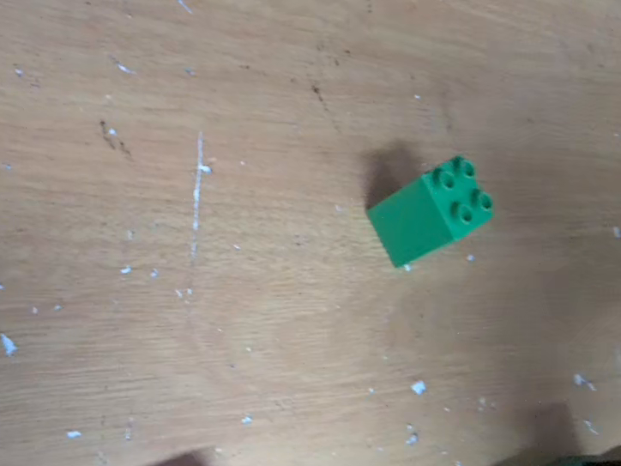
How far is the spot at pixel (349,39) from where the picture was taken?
35.1 centimetres
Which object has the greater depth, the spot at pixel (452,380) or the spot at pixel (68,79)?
The spot at pixel (452,380)
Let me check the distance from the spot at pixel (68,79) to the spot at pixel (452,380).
22.8 centimetres
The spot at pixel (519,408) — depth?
33.0 centimetres
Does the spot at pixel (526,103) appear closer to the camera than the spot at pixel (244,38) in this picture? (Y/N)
N
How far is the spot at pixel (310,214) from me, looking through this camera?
29.1 centimetres
